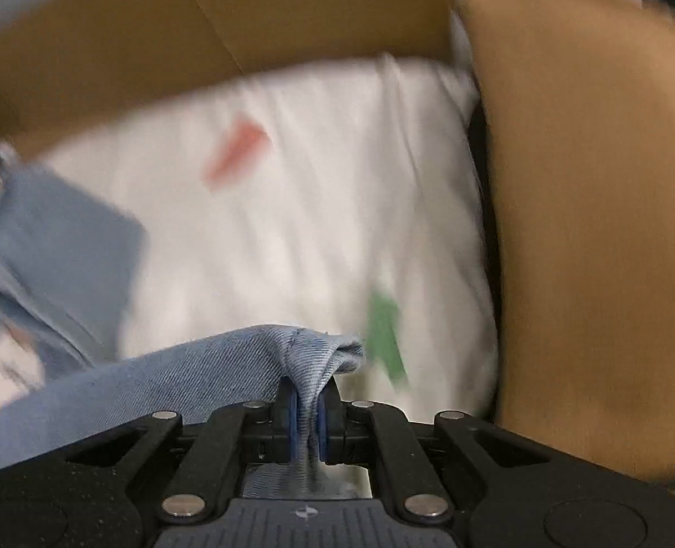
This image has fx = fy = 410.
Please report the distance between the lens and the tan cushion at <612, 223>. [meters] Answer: 0.137 m
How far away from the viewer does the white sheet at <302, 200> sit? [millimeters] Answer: 314 mm
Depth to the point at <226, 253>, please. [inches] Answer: 12.0 in
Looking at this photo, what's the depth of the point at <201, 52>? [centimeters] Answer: 41.5 cm
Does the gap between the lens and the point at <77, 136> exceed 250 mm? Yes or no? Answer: yes
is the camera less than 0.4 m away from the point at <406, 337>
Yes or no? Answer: yes
